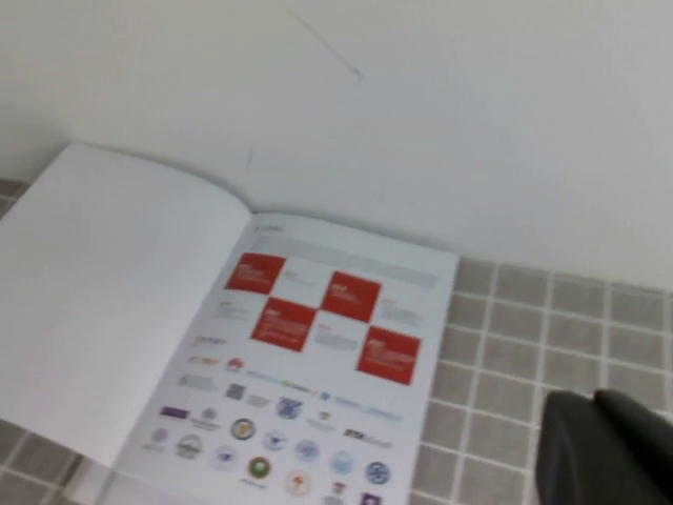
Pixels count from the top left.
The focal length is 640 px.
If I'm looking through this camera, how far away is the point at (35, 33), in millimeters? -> Around 547 millimeters.
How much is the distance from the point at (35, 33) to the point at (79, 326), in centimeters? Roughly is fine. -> 25 centimeters or so.
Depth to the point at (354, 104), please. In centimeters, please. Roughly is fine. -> I'd say 51 centimeters.
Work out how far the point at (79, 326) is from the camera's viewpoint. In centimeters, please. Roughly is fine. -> 53 centimeters.
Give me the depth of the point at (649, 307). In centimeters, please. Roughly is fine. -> Maybe 56 centimeters.
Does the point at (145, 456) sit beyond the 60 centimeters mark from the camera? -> No.
